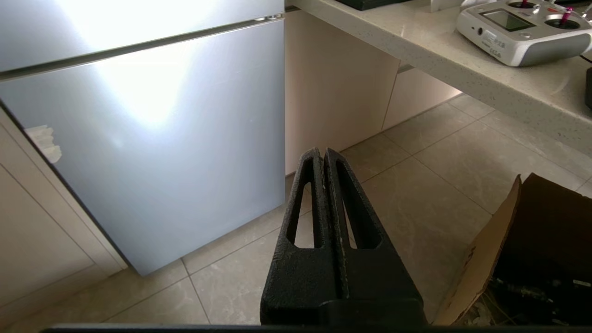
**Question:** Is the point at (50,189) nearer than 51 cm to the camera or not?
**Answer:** no

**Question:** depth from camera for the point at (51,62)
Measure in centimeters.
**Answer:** 56.1

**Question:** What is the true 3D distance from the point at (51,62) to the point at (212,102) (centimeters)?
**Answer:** 33.8

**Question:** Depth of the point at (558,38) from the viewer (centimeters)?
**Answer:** 47.5

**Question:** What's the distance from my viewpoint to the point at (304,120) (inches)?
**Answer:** 46.0

